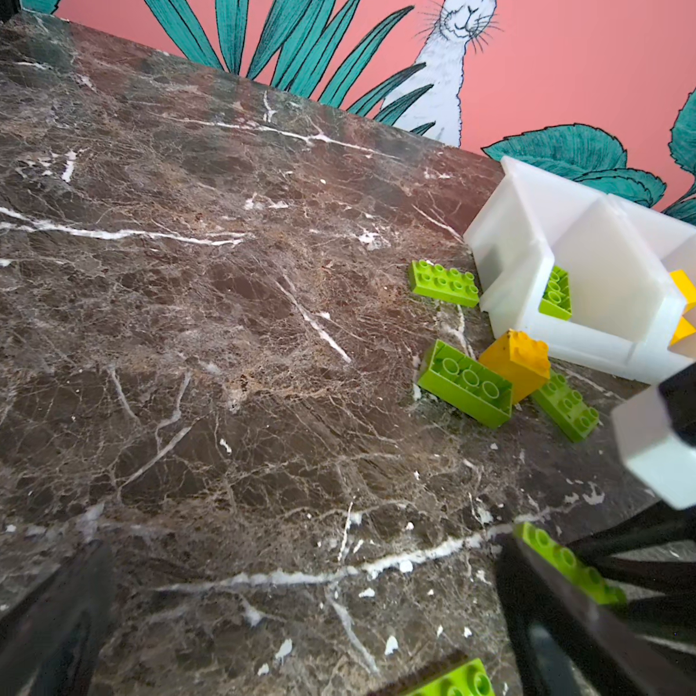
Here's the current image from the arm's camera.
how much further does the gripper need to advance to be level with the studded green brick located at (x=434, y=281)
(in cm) about 27.5 centimeters
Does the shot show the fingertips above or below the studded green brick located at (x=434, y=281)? below
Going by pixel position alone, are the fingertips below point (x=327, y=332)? yes
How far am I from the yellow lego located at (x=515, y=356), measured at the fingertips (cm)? about 24.8 centimeters
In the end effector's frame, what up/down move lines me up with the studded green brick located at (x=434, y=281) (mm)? down 31 millimeters
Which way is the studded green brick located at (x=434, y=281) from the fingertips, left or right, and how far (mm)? right 125 millimeters
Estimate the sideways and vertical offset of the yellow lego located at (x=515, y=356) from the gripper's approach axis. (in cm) right 15.8 centimeters and down 5.2 centimeters
